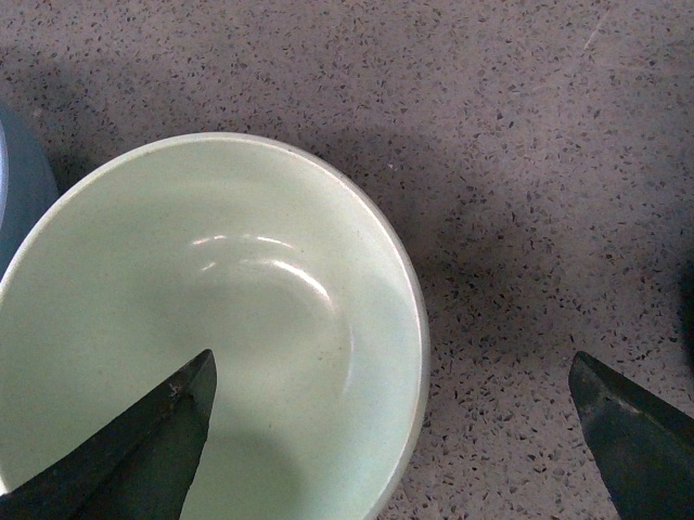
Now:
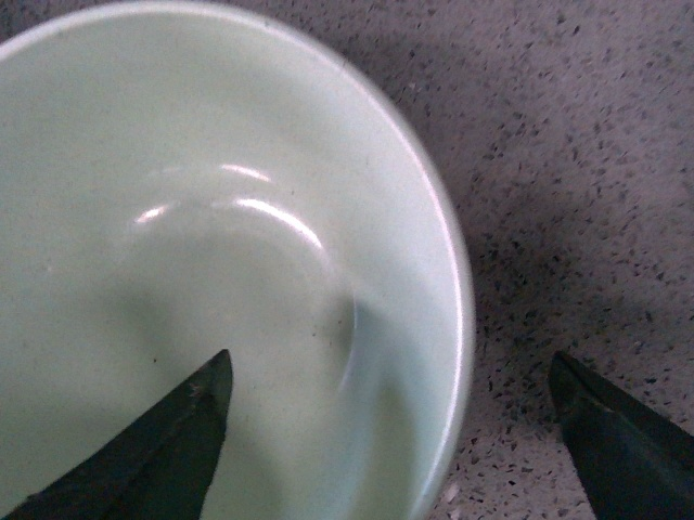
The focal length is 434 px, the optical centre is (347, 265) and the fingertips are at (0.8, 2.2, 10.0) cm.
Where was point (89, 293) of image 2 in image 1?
[147, 330]
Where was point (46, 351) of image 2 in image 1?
[114, 377]
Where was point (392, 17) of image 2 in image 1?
[374, 114]
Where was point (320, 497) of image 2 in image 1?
[328, 482]
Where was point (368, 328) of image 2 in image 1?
[361, 353]
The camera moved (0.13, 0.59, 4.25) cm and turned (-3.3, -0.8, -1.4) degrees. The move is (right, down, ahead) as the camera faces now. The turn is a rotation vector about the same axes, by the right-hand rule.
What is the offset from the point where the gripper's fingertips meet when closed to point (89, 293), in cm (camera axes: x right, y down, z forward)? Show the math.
In image 1: (147, 330)
Lens distortion: small
Without the rotation = (147, 330) rotated by (3.3, 0.8, 1.4) degrees = (154, 300)
Shift in x = 154 − 89 = 65 px
Pixels from centre = 154 − 347 = -193 px
Depth = (focal length × move right − pixels from centre × move ahead) / shift = (434 × 0.13 − (-193) × 4.25) / 65 = (56.42 − (-820.25)) / 65 = 876.67 / 65 = 13.5 cm
Right of the camera = (x − centre x) × depth / focal length = (89 − 347) × 13.5 / 434 = -8.0 cm
Down from the camera = (y − centre y) × depth / focal length = (293 − 265) × 13.5 / 434 = 0.9 cm
From the fingertips = (right, down, depth) − fingertips = (-8.0, 0.9, 13.5) − (0.8, 2.2, 10.0) = (-8.8, -1.3, 3.5) cm
Between the fingers? no
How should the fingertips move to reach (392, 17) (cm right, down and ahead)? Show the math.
In image 1: (374, 114)
Lens distortion: small
Without the rotation = (374, 114) rotated by (3.3, 0.8, 1.4) degrees = (385, 86)
Shift in y = 86 − 17 = 69 px
Pixels from centre = 86 − 265 = -179 px
Depth = (focal length × move down − pixels from centre × move ahead) / shift = (434 × 0.59 − (-179) × 4.25) / 69 = (256.06 − (-760.75)) / 69 = 1016.81 / 69 = 14.7 cm
Right of the camera = (x − centre x) × depth / focal length = (392 − 347) × 14.7 / 434 = 1.5 cm
Down from the camera = (y − centre y) × depth / focal length = (17 − 265) × 14.7 / 434 = -8.4 cm
From the fingertips = (right, down, depth) − fingertips = (1.5, -8.4, 14.7) − (0.8, 2.2, 10.0) = (0.7, -10.6, 4.7) cm
Between the fingers? no
